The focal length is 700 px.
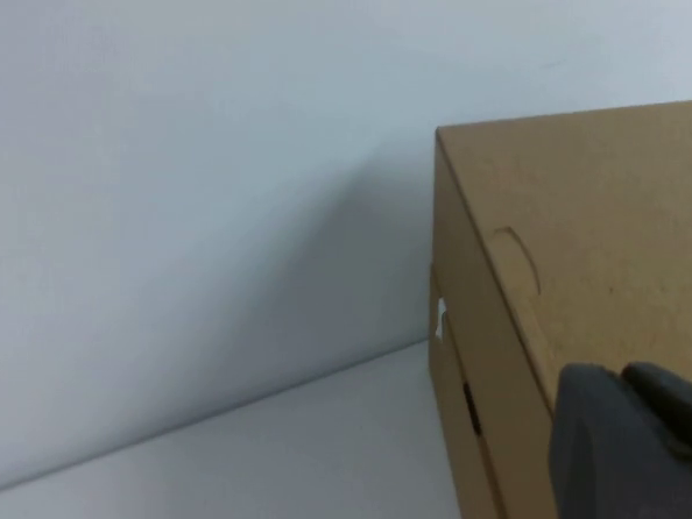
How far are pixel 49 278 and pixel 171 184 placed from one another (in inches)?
2.92

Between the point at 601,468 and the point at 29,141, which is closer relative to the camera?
the point at 601,468

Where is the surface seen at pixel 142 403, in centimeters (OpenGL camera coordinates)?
(-11.5, -8.1, -39.8)

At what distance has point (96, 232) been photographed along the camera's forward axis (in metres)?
0.323

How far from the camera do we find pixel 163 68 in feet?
0.942

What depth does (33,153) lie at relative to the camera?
0.291m

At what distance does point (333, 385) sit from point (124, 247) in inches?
6.47

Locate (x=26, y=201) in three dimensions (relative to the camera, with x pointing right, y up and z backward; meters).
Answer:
(-0.137, 0.025, -0.303)

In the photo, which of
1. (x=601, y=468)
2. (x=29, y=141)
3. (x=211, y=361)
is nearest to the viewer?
(x=601, y=468)

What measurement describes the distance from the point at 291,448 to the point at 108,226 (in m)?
0.165

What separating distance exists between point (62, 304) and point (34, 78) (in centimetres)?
11.5

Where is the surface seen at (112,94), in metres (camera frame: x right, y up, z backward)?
(-0.095, 0.067, -0.287)

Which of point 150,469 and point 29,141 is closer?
point 29,141

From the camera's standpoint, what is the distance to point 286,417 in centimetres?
42.1

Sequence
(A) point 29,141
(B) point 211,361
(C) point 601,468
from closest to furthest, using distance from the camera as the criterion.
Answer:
(C) point 601,468, (A) point 29,141, (B) point 211,361

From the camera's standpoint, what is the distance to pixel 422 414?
0.407 m

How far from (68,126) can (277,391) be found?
8.42 inches

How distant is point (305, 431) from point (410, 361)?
3.15 inches

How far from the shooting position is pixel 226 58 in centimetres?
29.4

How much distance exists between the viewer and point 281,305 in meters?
0.390

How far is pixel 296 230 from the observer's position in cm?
36.3

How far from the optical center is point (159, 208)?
32.7 centimetres

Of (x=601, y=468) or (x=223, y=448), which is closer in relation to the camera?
(x=601, y=468)
